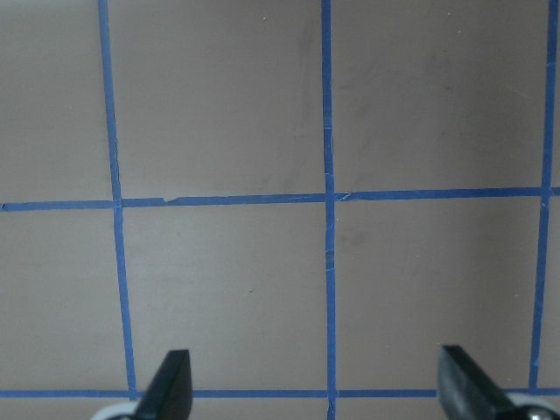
Prompt: Tell me how far into the scene the point at <17, 144> sits, measured from the camera. Answer in millimeters.
Response: I'd say 466 mm.

Prompt: What's the range from the camera to the point at <171, 152> (millimeters)?
Response: I'd estimate 457 mm.

Prompt: How far does the point at <171, 152> sit from the point at <441, 278> (millimeters)?
Response: My estimate is 336 mm.

Prompt: Give me the depth of the point at <52, 300>. Answer in millimeters.
Response: It's 490 mm away.

Prompt: What's the distance between the point at <471, 188> and the point at <17, 144> (millimeters)?
Response: 513 mm

Prompt: Compute the depth of the point at <471, 188> in camera coordinates. Answer in millimeters.
Response: About 446 mm from the camera.

Prompt: I need the actual distance from the point at <215, 297> to the point at <52, 300>, not the on-screen one. Answer in millimeters.
Response: I'd say 200 mm.

